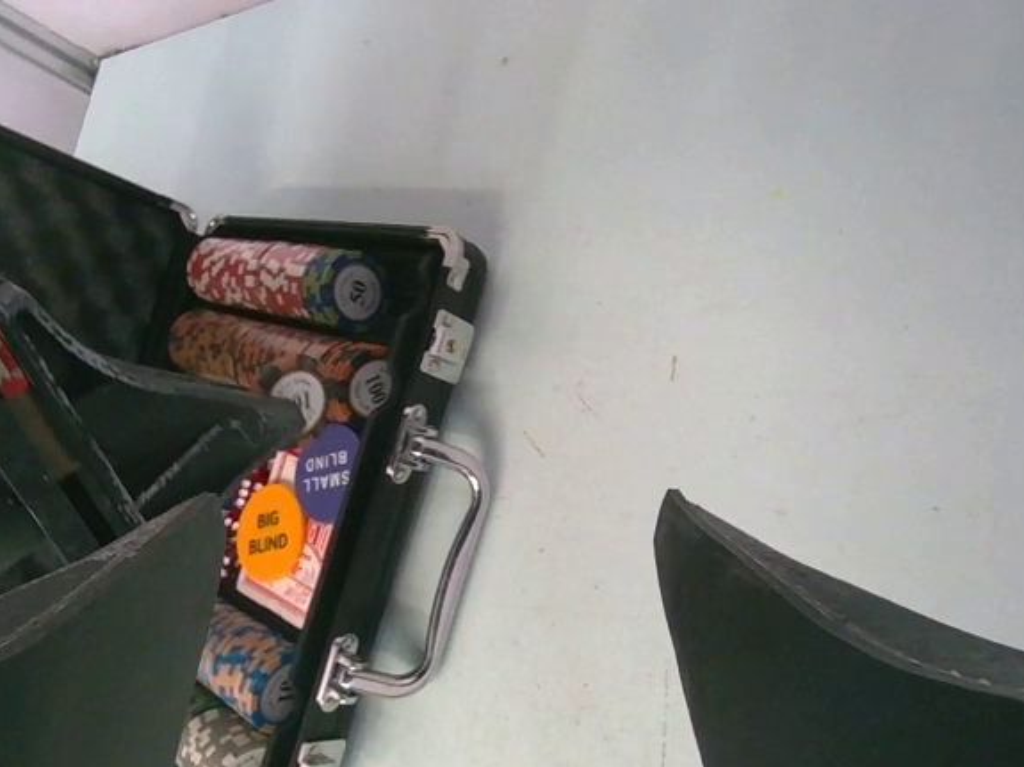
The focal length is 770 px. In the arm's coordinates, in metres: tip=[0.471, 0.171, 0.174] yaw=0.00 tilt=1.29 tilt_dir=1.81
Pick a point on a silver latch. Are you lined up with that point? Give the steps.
Silver latch: at (319, 757)
Spot straight below the gripper: (726, 584)
Error right in the picture ≈ -0.177 m
Error up in the picture ≈ -0.065 m
Picture right, in the arm's axes = (cos(yaw), sin(yaw)) = (cos(0.00), sin(0.00)) = (1.000, 0.000)
Picture up, in the arm's axes = (-sin(yaw), cos(yaw)) = (0.000, 1.000)
Move = error right × picture right + error up × picture up = -0.177 × (1.000, 0.000) + (-0.065) × (0.000, 1.000) = (-0.177, -0.065) m
Target = tip + move = (0.471, 0.171) + (-0.177, -0.065) = (0.294, 0.106) m
Length of the move = √((-0.177)² + (-0.065)²) = 0.189 m
Lined up (within 0.02 m)? 0.189 ≥ 0.02, so no
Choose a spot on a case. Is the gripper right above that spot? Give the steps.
Case: at (41, 221)
Spot straight below the gripper: (726, 584)
Error right in the picture ≈ -0.316 m
Error up in the picture ≈ 0.212 m
Picture right, in the arm's axes = (cos(yaw), sin(yaw)) = (cos(0.00), sin(0.00)) = (1.000, 0.000)
Picture up, in the arm's axes = (-sin(yaw), cos(yaw)) = (0.000, 1.000)
Move = error right × picture right + error up × picture up = -0.316 × (1.000, 0.000) + 0.212 × (0.000, 1.000) = (-0.316, 0.212) m
Target = tip + move = (0.471, 0.171) + (-0.316, 0.212) = (0.155, 0.383) m
Length of the move = √((-0.316)² + 0.212²) = 0.381 m
Lined up (within 0.02 m)? 0.381 ≥ 0.02, so no
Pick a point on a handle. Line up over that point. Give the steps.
Handle: at (346, 680)
Spot straight below the gripper: (726, 584)
Error right in the picture ≈ -0.155 m
Error up in the picture ≈ -0.032 m
Picture right, in the arm's axes = (cos(yaw), sin(yaw)) = (cos(0.00), sin(0.00)) = (1.000, 0.000)
Picture up, in the arm's axes = (-sin(yaw), cos(yaw)) = (0.000, 1.000)
Move = error right × picture right + error up × picture up = -0.155 × (1.000, 0.000) + (-0.032) × (0.000, 1.000) = (-0.155, -0.032) m
Target = tip + move = (0.471, 0.171) + (-0.155, -0.032) = (0.316, 0.139) m
Length of the move = √((-0.155)² + (-0.032)²) = 0.158 m
Already lined up (within 0.02 m)? 0.158 ≥ 0.02, so no
